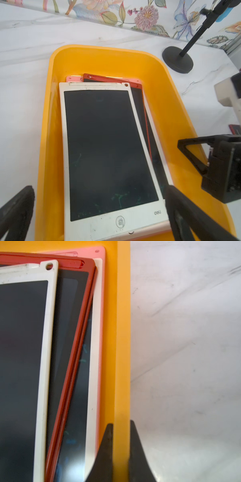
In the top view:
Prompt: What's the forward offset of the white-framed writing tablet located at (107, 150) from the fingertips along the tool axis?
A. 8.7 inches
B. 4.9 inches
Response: B. 4.9 inches

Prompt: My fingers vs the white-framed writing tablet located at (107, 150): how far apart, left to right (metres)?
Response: 0.013 metres to the right.

